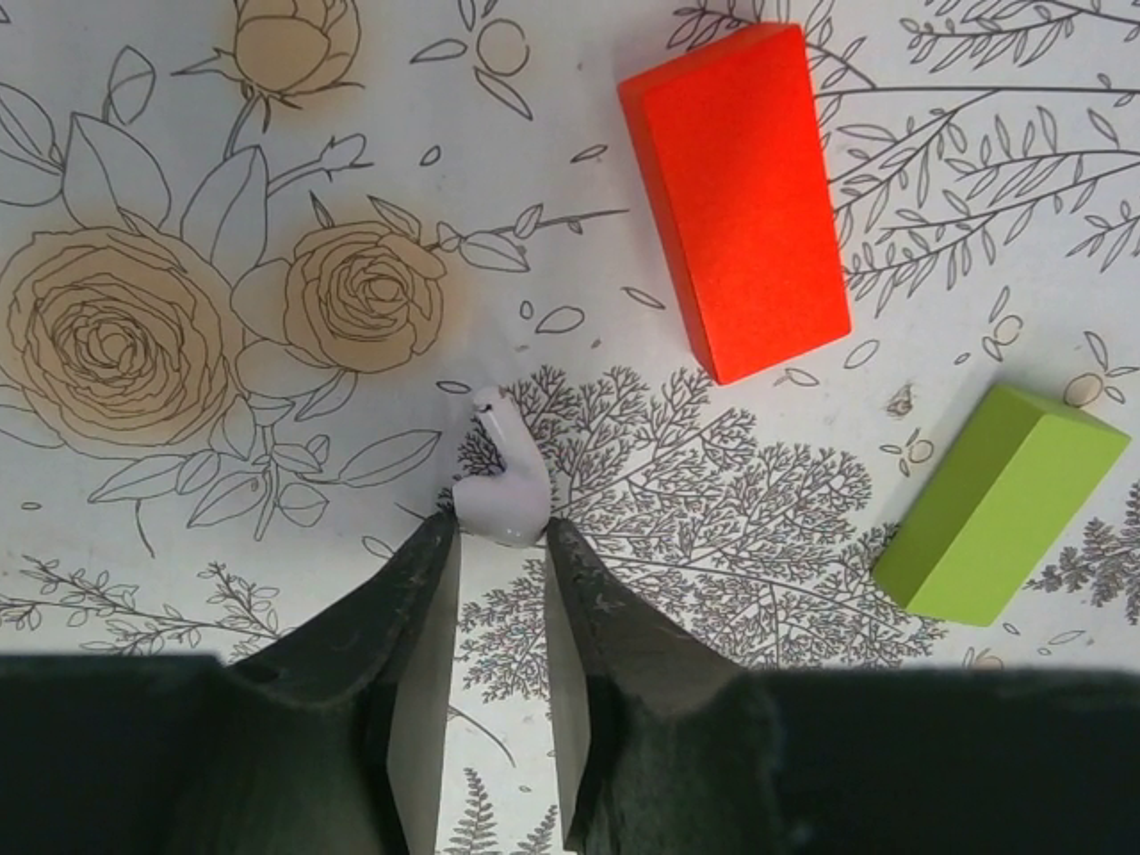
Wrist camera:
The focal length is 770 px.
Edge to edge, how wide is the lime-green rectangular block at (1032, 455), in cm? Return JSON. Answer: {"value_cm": 2.9}
